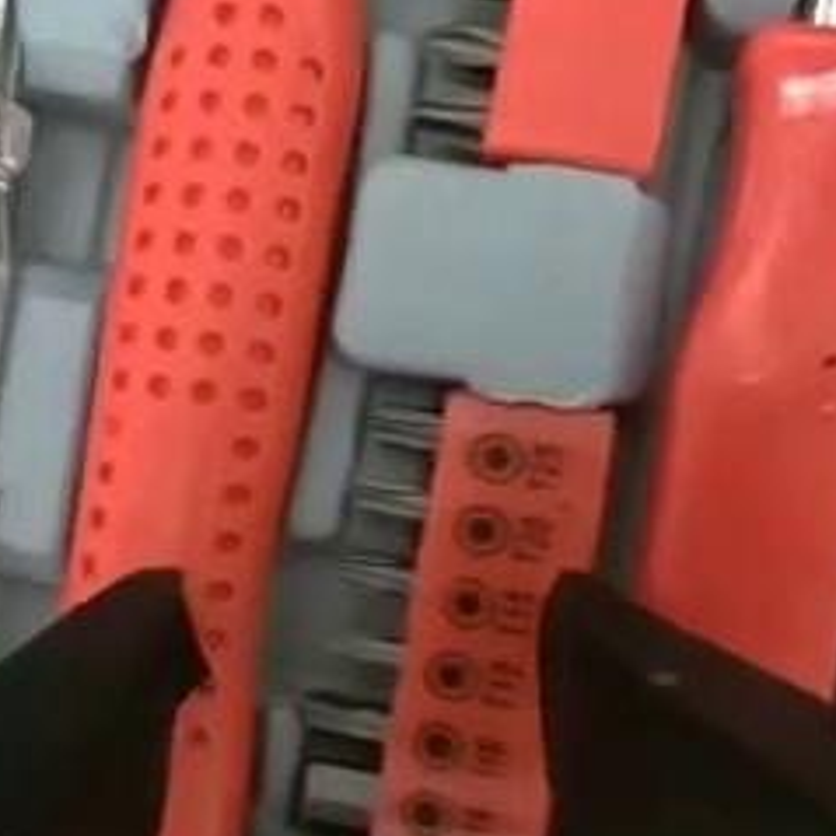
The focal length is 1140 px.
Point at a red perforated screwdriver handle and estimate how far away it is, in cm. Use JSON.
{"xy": [250, 103], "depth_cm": 10.8}
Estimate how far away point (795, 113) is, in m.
0.101
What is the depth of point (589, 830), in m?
0.090
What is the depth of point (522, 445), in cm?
10.4
